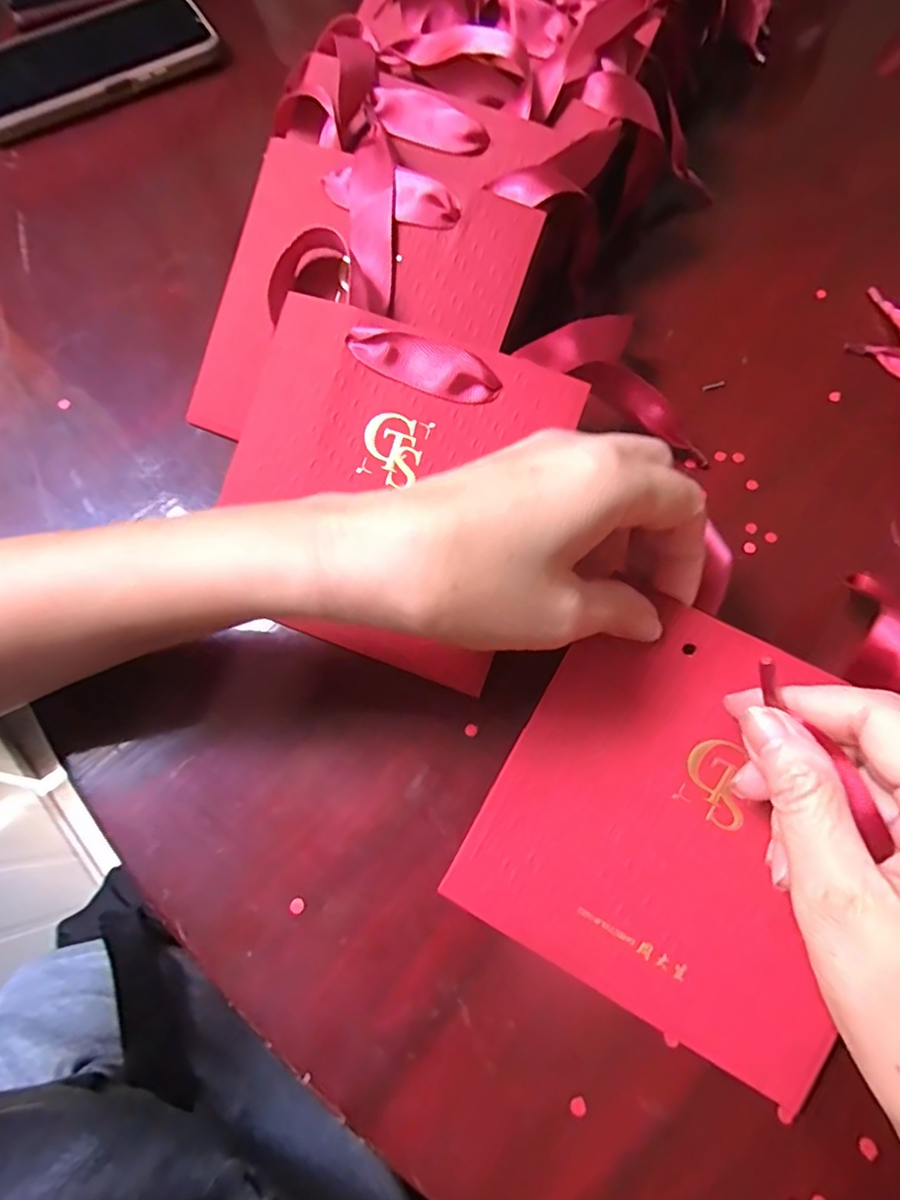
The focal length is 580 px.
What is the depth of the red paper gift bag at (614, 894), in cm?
20.6
